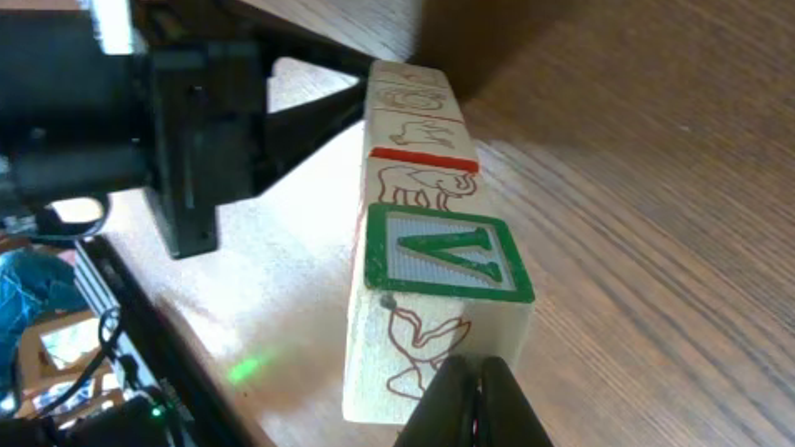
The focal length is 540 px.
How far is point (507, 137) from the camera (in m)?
0.212
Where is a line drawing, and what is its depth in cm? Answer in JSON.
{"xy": [420, 187], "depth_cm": 12.6}
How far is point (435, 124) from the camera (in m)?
0.165
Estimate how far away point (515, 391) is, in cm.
7.8
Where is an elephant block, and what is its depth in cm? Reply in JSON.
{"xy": [444, 292], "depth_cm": 9.1}
